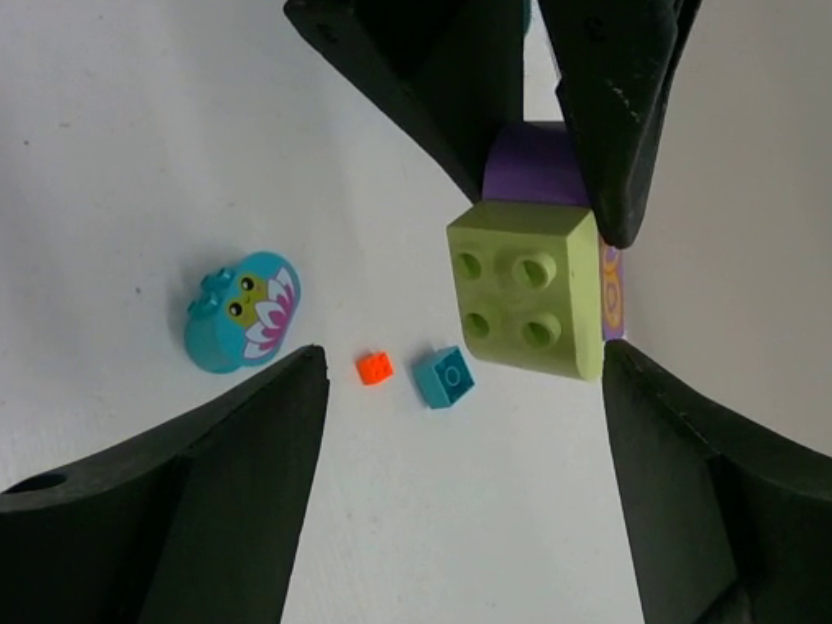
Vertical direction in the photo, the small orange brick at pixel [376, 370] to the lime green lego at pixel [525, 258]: up.
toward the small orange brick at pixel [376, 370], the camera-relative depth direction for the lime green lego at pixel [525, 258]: farther
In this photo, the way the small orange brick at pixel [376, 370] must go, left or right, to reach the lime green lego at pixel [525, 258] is right.
